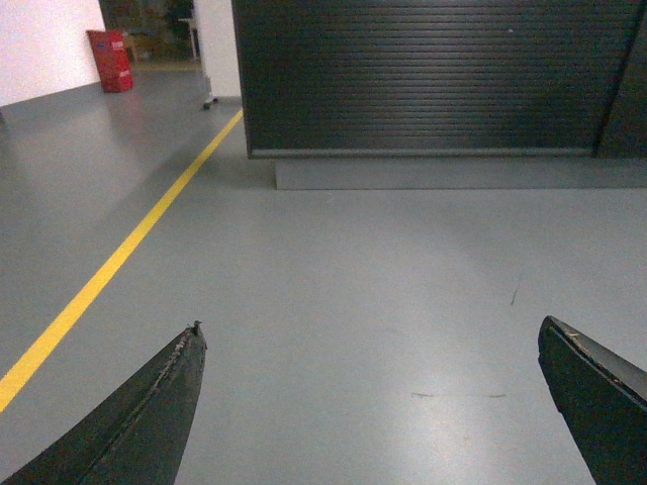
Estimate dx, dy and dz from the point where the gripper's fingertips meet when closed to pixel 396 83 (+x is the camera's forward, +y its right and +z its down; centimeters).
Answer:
(135.5, 21.8, -62.2)

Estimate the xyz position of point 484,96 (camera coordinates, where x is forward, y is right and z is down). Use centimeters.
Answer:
(147.8, 55.1, -56.2)

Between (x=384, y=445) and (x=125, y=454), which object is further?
(x=384, y=445)

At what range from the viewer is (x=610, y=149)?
1.566m

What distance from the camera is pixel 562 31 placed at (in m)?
1.376

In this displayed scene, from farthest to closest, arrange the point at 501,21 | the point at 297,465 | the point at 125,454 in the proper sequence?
the point at 501,21
the point at 297,465
the point at 125,454

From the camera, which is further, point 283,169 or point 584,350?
point 283,169

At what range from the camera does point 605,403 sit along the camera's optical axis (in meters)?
0.078

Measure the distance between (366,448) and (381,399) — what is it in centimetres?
10.7

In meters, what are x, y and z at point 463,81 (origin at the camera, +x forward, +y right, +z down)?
(1.455, 0.466, -0.607)

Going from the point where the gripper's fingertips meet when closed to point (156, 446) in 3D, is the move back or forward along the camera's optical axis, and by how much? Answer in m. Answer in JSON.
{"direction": "back", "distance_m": 0.023}

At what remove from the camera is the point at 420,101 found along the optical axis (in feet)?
4.877

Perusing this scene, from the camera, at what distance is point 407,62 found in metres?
1.421

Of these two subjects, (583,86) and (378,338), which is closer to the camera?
(378,338)

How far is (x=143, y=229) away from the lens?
137.9 cm

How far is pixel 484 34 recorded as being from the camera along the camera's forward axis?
1.379 meters

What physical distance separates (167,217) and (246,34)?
694mm

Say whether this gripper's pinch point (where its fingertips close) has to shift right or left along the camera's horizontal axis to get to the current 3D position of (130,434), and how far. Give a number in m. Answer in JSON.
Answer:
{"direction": "left", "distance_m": 0.044}

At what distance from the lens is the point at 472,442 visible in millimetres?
708

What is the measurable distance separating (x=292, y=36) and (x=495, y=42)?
0.698 meters

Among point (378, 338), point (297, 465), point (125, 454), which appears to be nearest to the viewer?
point (125, 454)

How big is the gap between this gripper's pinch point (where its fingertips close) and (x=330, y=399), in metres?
0.735

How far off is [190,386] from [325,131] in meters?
1.524

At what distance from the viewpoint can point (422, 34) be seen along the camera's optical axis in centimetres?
137.8

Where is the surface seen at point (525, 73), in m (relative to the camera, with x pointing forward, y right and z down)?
(1.441, 0.682, -0.631)

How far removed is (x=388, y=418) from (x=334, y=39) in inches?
47.98

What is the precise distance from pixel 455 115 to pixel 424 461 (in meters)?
1.232
